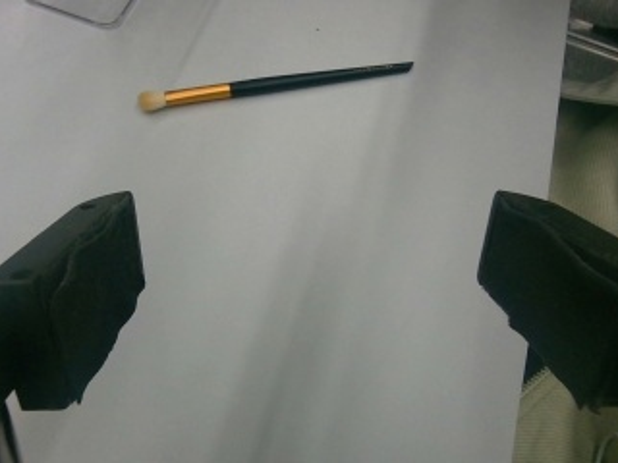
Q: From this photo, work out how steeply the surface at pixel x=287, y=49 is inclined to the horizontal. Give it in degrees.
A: 0 degrees.
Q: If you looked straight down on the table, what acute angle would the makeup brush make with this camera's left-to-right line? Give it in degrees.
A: 15 degrees.
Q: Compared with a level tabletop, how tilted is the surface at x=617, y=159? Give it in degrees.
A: 13 degrees.
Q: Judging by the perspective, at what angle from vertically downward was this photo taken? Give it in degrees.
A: 21 degrees.
